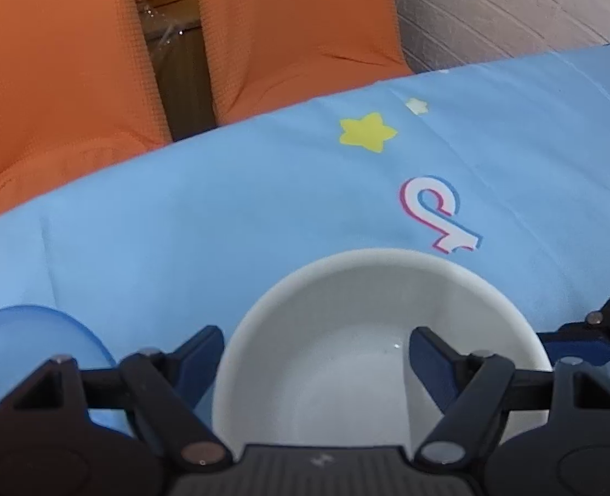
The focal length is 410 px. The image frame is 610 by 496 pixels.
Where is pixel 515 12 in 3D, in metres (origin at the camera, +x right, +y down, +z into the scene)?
(0.375, -0.424, 0.574)

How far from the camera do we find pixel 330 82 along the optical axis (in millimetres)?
683

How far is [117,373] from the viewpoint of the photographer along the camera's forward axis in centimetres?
8.9

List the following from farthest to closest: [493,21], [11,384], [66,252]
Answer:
[493,21]
[66,252]
[11,384]

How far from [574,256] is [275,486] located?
0.23 m

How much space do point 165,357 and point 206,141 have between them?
0.17 m

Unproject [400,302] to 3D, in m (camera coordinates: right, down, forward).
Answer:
(0.037, 0.021, 0.156)

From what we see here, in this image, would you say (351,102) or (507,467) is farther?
(351,102)

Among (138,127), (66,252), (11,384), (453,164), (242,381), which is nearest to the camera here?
(242,381)

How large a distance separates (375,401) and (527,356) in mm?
67

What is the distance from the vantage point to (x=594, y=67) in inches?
14.33

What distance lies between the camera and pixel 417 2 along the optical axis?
0.77 meters

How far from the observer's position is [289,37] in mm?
637

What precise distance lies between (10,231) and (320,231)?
179 millimetres

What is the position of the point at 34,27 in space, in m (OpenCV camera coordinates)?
(-0.382, -0.298, 0.411)

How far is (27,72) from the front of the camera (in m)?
0.45

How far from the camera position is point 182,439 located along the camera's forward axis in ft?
0.21

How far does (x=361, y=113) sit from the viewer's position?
262mm

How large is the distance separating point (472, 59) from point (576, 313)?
705 millimetres

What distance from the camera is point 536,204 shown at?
0.23m

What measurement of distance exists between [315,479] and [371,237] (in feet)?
0.52

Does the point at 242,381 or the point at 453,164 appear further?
the point at 453,164

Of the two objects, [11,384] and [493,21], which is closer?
[11,384]
